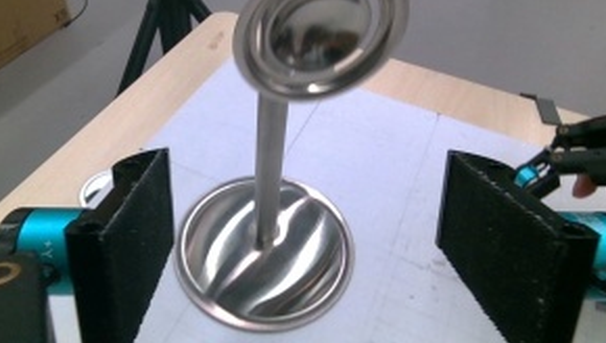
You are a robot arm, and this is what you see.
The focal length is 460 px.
> Tell me the distance from the viewpoint to the spot at pixel (400, 247).
A) 39.2 cm B) 61.9 cm
A) 39.2 cm
> What's the camera's distance to the spot at pixel (506, 143)?
A) 20.2 cm B) 76.7 cm C) 49.1 cm D) 31.5 cm
C) 49.1 cm
> From this vantage point, how far off is the spot at pixel (115, 86)?
A) 272.6 cm B) 143.8 cm
B) 143.8 cm
